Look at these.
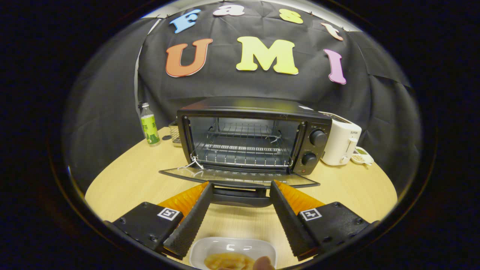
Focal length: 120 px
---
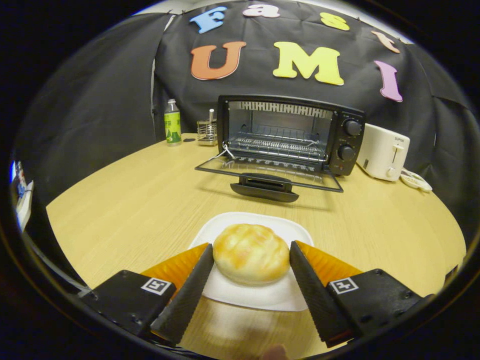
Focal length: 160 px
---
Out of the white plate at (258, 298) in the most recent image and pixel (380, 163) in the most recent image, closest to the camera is the white plate at (258, 298) in the most recent image.
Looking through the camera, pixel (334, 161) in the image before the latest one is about 12.3 inches away.
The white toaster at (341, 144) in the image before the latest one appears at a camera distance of 11.1 inches.
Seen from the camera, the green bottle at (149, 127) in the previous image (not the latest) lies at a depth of 14.7 inches.
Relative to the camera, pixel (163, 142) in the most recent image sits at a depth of 24.7 inches.
